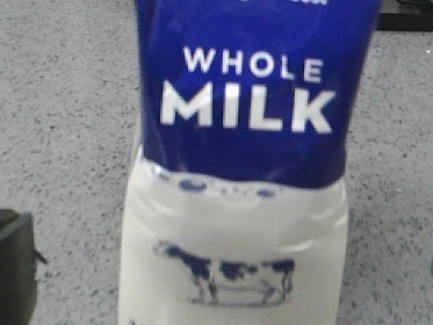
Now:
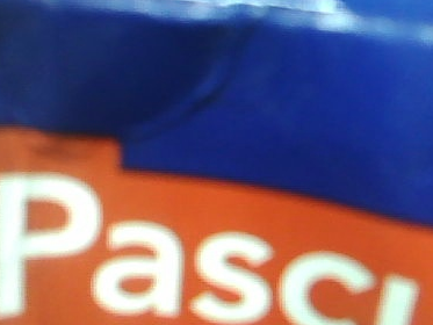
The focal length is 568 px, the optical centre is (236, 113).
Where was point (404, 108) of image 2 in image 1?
out of view
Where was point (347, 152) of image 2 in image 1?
out of view
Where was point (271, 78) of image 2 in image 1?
out of view
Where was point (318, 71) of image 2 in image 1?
out of view
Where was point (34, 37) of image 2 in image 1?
out of view
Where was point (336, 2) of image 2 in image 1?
out of view
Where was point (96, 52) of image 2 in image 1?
out of view
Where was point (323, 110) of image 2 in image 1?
out of view
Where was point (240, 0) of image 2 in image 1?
out of view
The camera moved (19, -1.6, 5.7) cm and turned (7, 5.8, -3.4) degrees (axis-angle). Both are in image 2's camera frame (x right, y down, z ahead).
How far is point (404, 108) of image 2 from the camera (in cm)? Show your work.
Same point in image 1: out of view, so can't triangulate
Depth ≈ 6.7 cm
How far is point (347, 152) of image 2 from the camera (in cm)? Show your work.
Same point in image 1: out of view, so can't triangulate
Depth ≈ 7.2 cm
